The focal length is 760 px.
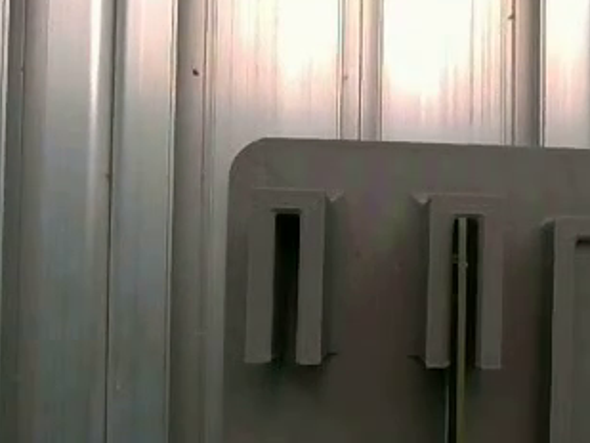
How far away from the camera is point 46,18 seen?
0.198m

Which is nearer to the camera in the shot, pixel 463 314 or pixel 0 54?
pixel 463 314

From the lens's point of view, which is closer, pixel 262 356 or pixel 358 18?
pixel 262 356

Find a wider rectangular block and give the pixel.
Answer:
(587,354)

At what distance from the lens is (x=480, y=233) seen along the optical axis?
0.149 meters

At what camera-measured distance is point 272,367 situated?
0.571ft

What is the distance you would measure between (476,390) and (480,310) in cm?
3.1

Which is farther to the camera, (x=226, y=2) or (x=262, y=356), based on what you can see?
(x=226, y=2)

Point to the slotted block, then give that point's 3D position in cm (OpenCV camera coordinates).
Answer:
[434,293], at (2.8, 1.4, 15.1)

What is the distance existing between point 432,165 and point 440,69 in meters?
0.026

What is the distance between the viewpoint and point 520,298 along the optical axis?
0.166 meters

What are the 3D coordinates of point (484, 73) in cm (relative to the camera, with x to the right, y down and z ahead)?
(4.6, -3.6, 18.2)

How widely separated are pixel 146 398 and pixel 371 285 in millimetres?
60

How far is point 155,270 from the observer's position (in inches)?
7.34

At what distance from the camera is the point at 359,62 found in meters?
0.188

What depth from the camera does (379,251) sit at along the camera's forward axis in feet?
0.565

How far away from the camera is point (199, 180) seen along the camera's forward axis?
188 millimetres

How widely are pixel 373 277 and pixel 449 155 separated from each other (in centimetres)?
3.3

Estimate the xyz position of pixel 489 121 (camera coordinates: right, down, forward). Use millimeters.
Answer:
(47, -24, 180)
